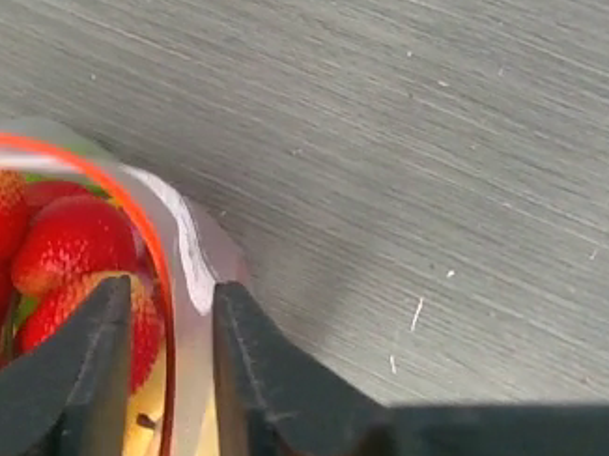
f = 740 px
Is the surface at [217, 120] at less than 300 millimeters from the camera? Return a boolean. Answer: False
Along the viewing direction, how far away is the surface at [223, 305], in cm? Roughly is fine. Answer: 13 centimeters
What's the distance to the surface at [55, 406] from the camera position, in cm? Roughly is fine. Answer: 8 centimeters
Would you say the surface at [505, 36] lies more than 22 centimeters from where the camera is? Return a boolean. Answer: True
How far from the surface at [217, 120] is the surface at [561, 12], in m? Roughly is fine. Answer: 0.17 meters
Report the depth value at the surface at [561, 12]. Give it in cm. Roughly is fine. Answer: 36 centimeters
